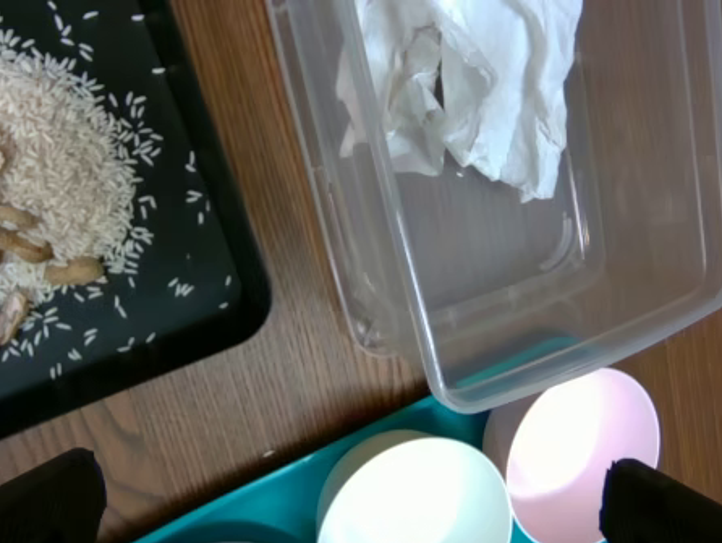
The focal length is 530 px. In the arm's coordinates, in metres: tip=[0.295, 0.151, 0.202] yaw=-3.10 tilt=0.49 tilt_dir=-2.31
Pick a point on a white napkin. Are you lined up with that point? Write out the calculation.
White napkin: pixel (494, 46)
Going straight down, the gripper lands at: (219, 310)
Gap right in the image ≈ 0.121 m
Gap up in the image ≈ 0.133 m
Image right, in the arm's axes = (cos(yaw), sin(yaw)) = (cos(-3.10), sin(-3.10)) = (-0.999, -0.042)
Image up, in the arm's axes = (-sin(yaw), cos(yaw)) = (0.042, -0.999)
Move = gap right × image right + gap up × image up = 0.121 × (-0.999, -0.042) + 0.133 × (0.042, -0.999) = (-0.115, -0.138) m
Target = tip + move = (0.295, 0.151) + (-0.115, -0.138) = (0.180, 0.013) m
Length of the move = √((-0.115)² + (-0.138)²) = 0.180 m
Lined up (within 0.02 m)? 0.180 ≥ 0.02, so no
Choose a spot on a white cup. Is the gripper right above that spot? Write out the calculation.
White cup: pixel (415, 508)
Going straight down, the gripper lands at: (219, 310)
Gap right in the image ≈ 0.121 m
Gap up in the image ≈ -0.133 m
Image right, in the arm's axes = (cos(yaw), sin(yaw)) = (cos(-3.10), sin(-3.10)) = (-0.999, -0.042)
Image up, in the arm's axes = (-sin(yaw), cos(yaw)) = (0.042, -0.999)
Move = gap right × image right + gap up × image up = 0.121 × (-0.999, -0.042) + (-0.133) × (0.042, -0.999) = (-0.126, 0.128) m
Target = tip + move = (0.295, 0.151) + (-0.126, 0.128) = (0.169, 0.279) m
Length of the move = √((-0.126)² + 0.128²) = 0.180 m
Lined up (within 0.02 m)? 0.180 ≥ 0.02, so no
